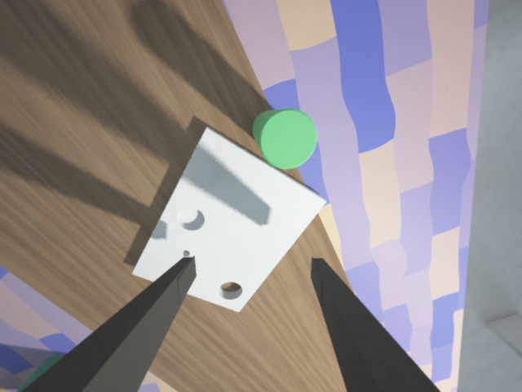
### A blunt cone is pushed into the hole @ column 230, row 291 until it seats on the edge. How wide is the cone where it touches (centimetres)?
2 cm.

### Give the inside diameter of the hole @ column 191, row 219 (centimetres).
2 cm.

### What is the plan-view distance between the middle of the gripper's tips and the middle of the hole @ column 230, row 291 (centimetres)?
5 cm.

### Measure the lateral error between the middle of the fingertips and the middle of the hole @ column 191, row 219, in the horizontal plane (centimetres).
5 cm.

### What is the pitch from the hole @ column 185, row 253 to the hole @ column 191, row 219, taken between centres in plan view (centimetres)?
3 cm.

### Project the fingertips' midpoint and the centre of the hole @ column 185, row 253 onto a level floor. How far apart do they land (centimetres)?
5 cm.

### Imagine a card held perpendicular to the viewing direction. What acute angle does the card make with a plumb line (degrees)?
67 degrees.

